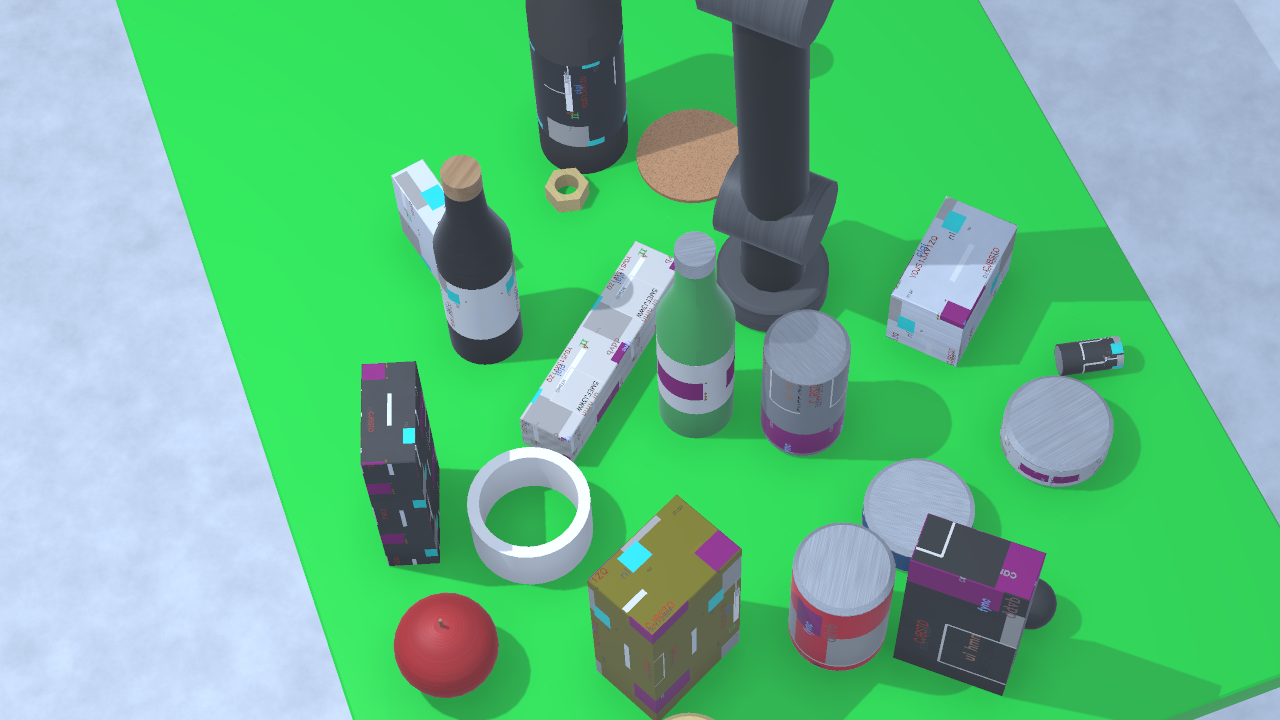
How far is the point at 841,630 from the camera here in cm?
166.5

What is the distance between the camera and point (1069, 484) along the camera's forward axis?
5.909ft

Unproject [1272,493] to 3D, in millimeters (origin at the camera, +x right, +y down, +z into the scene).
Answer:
(728, 154, 2660)

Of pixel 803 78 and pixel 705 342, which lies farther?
pixel 705 342

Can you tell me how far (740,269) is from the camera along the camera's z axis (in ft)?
6.150

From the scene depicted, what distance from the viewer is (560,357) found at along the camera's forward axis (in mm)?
1831

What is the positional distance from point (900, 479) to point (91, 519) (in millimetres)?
1237

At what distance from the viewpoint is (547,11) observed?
70.88 inches

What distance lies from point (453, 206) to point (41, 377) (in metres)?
1.226

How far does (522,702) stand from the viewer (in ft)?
5.674

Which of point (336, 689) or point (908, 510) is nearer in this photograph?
point (908, 510)

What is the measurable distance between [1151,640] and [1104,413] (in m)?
0.181

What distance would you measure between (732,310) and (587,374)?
6.03 inches

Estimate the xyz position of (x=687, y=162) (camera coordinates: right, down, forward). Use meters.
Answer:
(0.040, -0.168, 1.967)

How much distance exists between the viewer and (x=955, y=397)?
1.851 metres

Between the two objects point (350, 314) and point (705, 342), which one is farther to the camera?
point (350, 314)

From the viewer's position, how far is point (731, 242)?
1888 mm
